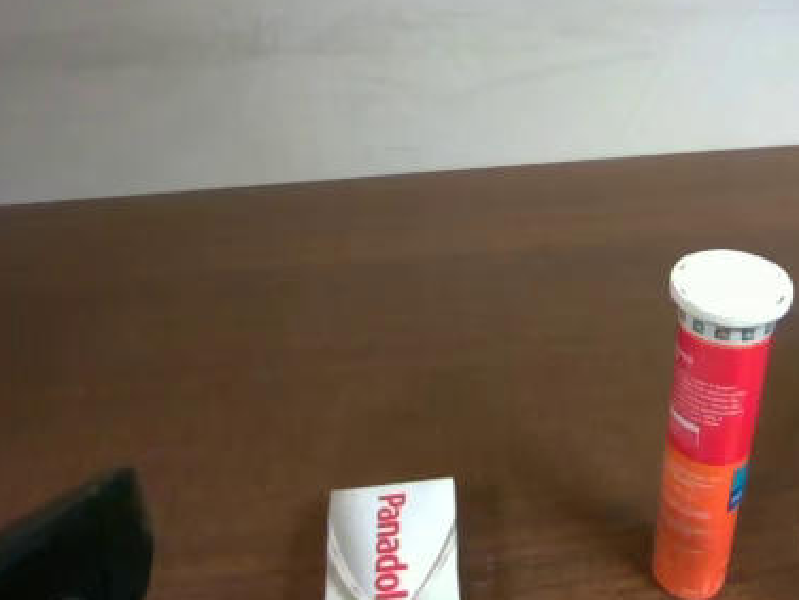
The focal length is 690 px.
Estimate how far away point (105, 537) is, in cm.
8.5
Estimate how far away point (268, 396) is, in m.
0.375
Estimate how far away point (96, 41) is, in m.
0.552
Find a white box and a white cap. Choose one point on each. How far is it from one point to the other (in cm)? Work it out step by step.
White box: pixel (389, 522), depth ≈ 26.2 cm
White cap: pixel (729, 286), depth ≈ 20.0 cm
Difference across the image ≈ 14.2 cm
Depth difference = 26.2 − 20.0 = 6.2 cm
Straight-line distance = √(difference across the image² + depth difference²) = √(14.2² + 6.2²) = 15.5 cm
